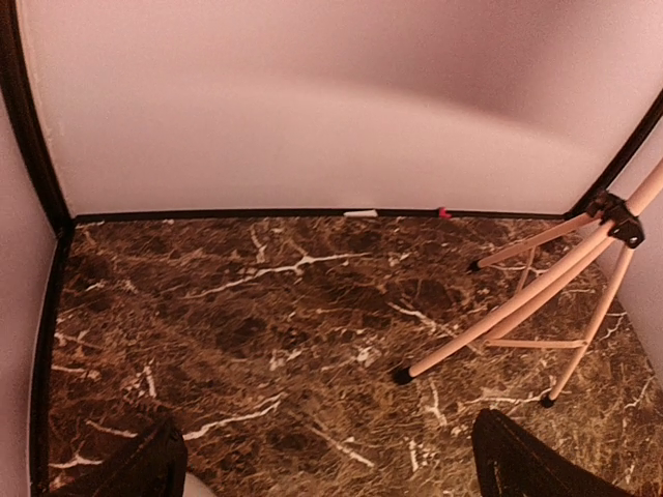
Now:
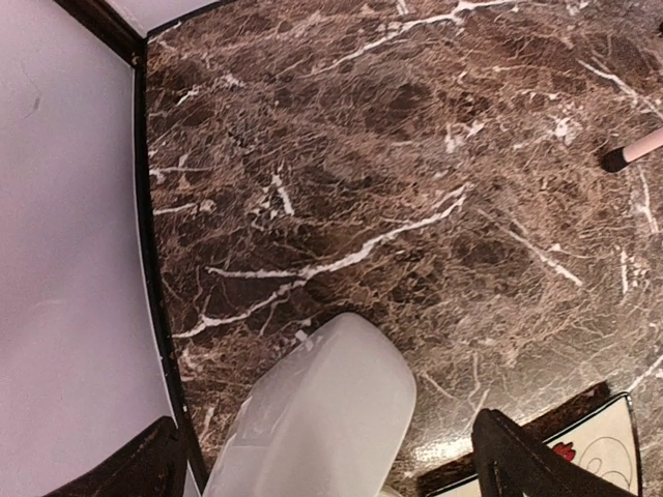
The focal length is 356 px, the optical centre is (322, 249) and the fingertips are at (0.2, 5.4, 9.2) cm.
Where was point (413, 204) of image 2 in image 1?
[241, 403]
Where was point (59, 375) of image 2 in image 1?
out of view
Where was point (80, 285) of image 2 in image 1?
out of view
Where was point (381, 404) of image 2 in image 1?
out of view
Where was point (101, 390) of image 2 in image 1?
out of view
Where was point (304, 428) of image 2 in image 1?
out of view
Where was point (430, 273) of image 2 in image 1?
[249, 452]
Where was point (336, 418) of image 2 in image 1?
out of view
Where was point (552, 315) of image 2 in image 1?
[348, 487]
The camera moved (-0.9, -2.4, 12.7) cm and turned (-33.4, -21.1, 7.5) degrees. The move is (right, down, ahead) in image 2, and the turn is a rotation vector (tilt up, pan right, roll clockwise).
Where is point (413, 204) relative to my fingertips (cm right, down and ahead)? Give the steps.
Same point in image 1: (241, 403)
Lens distortion: too large to triangulate
Depth by eye: about 28.0 cm
Right of the camera: about 7.4 cm
Down from the camera: about -3.7 cm
Offset = (right, down, depth) - fingertips = (7.4, -3.7, 28.0) - (0.2, 5.4, 9.2) = (7.2, -9.1, 18.8) cm
Between the fingers? no
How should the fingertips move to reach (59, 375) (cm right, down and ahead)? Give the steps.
Same point in image 1: out of view, so can't triangulate
Depth by eye: about 20.7 cm
Right of the camera: about -20.0 cm
Down from the camera: about 9.5 cm
Offset = (right, down, depth) - fingertips = (-20.0, 9.5, 20.7) - (0.2, 5.4, 9.2) = (-20.2, 4.1, 11.5) cm
Between the fingers? no
